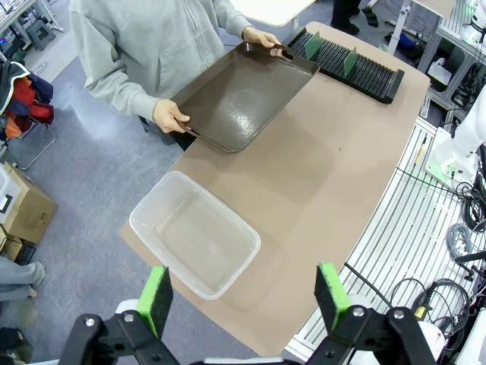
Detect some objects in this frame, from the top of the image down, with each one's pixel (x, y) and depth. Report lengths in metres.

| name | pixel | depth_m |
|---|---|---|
| black shoe | [351, 29] | 2.134 |
| black slotted rack | [380, 83] | 0.885 |
| cardboard box | [33, 211] | 1.580 |
| clear plastic container | [203, 242] | 0.758 |

